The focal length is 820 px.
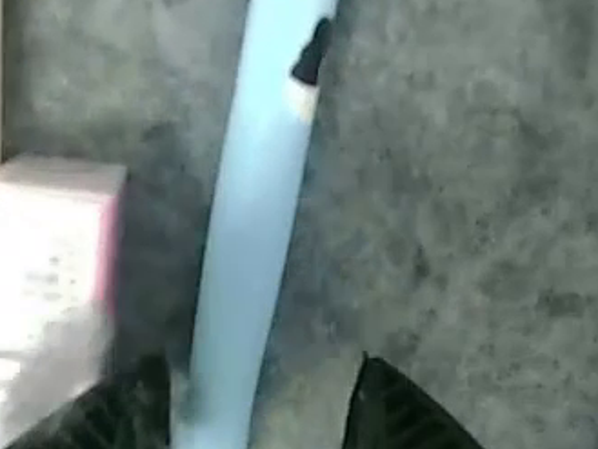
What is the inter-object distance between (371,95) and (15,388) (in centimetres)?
6.2

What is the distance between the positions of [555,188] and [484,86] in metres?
0.02

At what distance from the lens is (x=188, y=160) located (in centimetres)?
11.4

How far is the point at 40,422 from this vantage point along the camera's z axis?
0.352 feet

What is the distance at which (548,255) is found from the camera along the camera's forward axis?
0.12m

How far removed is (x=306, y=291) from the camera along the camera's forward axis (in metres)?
0.12

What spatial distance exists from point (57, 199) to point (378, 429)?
0.05 meters

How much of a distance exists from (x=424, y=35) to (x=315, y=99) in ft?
0.06

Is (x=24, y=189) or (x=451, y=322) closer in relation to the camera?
(x=24, y=189)

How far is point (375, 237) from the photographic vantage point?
0.12 m

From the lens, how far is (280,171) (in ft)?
0.36

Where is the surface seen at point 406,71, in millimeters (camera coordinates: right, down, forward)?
(14, -20, 112)

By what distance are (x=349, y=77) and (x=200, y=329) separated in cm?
4.1

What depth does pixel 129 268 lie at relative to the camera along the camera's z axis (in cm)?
11.8

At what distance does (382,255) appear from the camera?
12.0 centimetres

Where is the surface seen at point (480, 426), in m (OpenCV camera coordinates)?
(0.028, 0.032, 0.130)

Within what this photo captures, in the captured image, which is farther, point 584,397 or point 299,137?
point 584,397

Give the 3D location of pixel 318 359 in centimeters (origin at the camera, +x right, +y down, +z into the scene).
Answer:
(0.3, 2.1, 12.5)

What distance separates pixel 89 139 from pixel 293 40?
1.25 inches

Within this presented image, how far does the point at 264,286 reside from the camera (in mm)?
115
